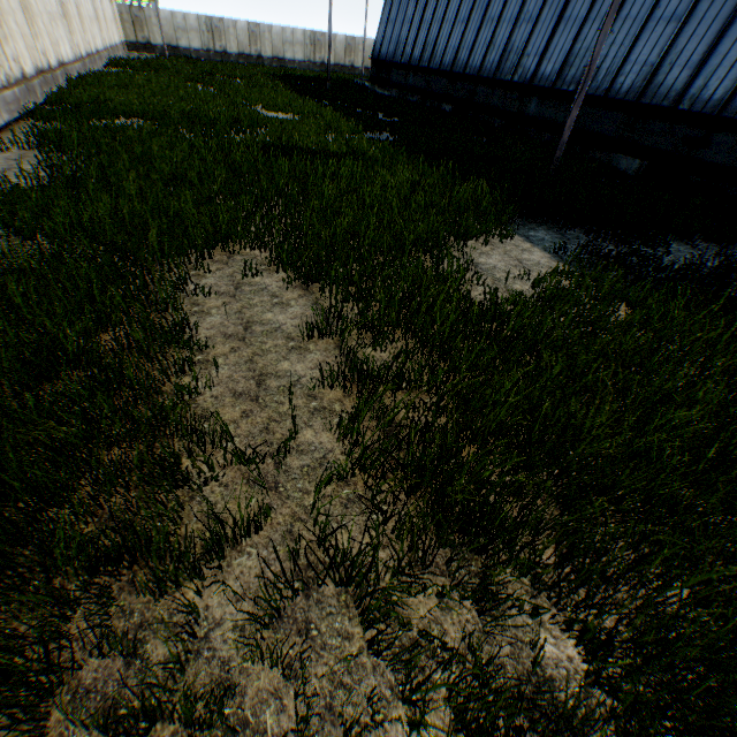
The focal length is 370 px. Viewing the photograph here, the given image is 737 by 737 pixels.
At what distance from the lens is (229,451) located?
2.85 meters

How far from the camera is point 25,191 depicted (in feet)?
22.1

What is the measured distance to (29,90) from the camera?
12.0 metres

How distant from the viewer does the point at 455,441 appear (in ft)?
10.6

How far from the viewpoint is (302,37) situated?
4156cm

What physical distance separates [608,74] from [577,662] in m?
19.4

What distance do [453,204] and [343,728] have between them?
8.48 metres

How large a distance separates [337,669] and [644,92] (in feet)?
61.5

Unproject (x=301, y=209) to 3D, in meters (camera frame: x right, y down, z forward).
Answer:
(-1.33, -3.15, 7.27)

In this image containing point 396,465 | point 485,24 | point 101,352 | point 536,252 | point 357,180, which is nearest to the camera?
point 396,465

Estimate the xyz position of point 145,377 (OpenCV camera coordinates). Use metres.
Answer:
(-2.23, 0.09, 3.68)

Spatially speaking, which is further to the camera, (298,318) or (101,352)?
(298,318)

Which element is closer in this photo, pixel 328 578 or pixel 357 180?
pixel 328 578

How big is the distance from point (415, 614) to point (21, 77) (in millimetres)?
18232

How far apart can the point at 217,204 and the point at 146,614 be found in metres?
6.77

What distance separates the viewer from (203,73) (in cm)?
2622

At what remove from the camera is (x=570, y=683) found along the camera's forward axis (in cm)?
215

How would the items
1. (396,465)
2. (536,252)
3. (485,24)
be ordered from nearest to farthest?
(396,465)
(536,252)
(485,24)

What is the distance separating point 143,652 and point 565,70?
21.9 metres

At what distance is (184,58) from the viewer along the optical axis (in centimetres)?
3822

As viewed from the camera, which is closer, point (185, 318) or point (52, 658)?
point (52, 658)

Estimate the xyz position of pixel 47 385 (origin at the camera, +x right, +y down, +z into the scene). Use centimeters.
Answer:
(-300, 16, 344)

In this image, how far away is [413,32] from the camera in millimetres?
25609
